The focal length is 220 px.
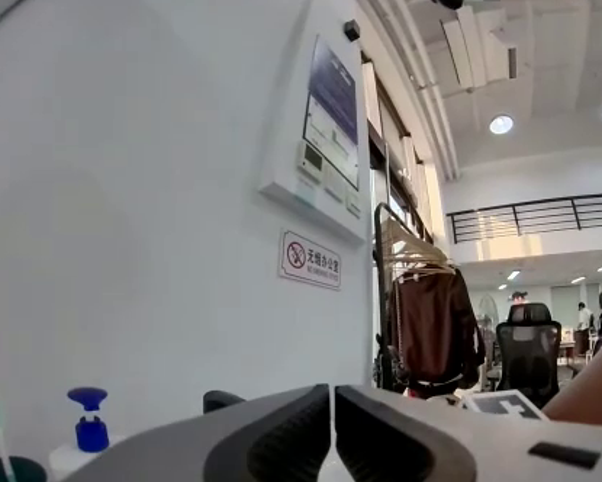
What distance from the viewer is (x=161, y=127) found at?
13.23 inches

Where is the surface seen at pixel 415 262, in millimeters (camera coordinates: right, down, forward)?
(542, 88, 950)

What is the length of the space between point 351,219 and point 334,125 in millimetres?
336

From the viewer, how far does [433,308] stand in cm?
109.9

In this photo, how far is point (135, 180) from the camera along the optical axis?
11.65 inches

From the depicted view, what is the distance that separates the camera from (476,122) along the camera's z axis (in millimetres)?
3923

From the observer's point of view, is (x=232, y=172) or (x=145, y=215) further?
(x=232, y=172)

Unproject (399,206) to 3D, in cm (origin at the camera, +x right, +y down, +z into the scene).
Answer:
(115.2, -43.2, 244.9)

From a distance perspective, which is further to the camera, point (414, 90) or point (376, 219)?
point (414, 90)

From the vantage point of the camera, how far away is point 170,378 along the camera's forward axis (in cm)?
26.5

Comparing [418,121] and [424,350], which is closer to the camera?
[424,350]

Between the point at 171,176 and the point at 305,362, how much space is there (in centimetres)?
47.7

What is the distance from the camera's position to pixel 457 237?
4.547 meters

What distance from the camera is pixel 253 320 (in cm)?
40.5

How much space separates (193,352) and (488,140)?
21.864ft

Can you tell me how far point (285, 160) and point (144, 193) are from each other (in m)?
0.303

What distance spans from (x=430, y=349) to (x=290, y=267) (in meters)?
1.070

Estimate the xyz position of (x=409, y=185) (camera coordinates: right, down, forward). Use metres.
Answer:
(1.370, -0.756, 2.613)

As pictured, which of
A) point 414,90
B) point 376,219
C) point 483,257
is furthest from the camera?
point 483,257

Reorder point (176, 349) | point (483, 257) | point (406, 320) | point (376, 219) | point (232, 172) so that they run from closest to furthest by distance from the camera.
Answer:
point (176, 349), point (232, 172), point (376, 219), point (406, 320), point (483, 257)

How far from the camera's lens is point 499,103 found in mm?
3273

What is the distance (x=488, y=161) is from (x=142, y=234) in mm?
6634

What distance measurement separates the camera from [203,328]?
330 millimetres
